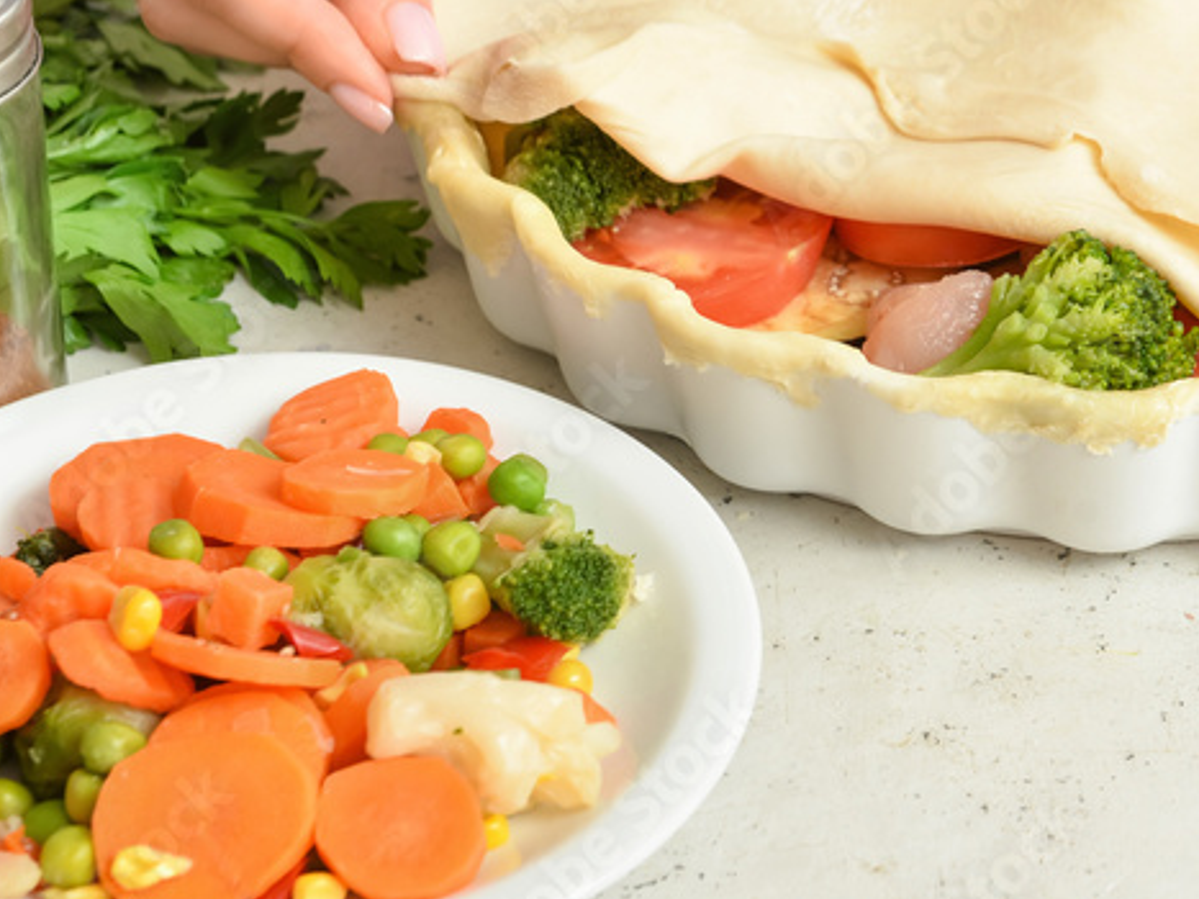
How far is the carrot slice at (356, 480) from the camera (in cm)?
106.9
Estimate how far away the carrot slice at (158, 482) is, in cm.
107.4
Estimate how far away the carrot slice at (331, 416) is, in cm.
109.6
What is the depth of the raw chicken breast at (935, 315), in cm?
112.5
